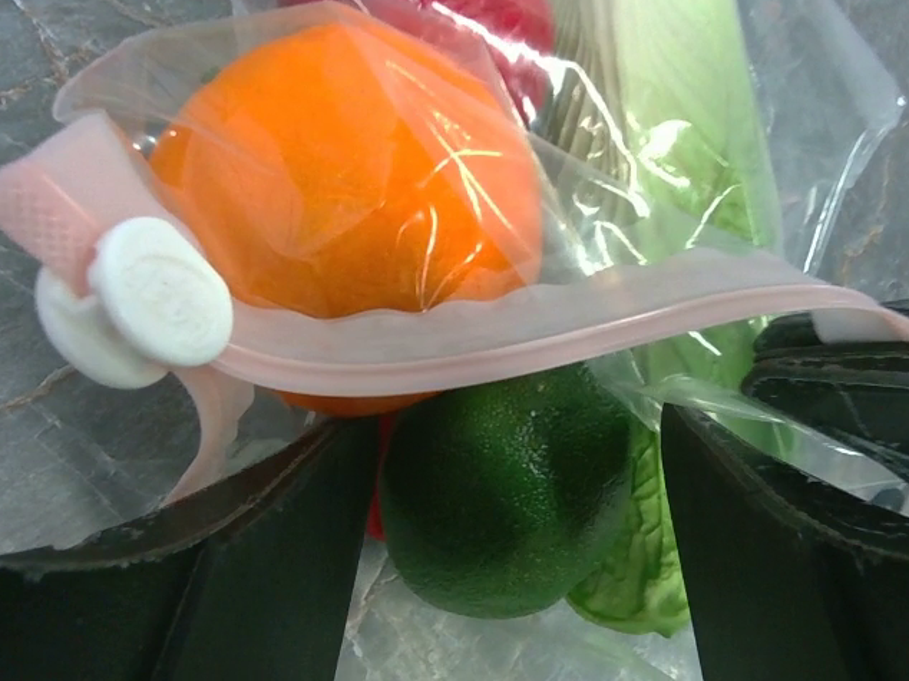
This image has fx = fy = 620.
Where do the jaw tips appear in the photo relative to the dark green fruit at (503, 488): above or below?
The jaw tips appear above the dark green fruit at (503, 488) in the photo.
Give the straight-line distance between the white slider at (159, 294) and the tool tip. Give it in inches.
3.4 in, roughly.
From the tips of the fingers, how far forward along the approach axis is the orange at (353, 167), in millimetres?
6 mm.
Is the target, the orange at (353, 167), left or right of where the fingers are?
Going by the photo, left.
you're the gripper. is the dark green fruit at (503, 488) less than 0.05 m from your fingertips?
yes
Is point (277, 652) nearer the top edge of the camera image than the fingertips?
No.
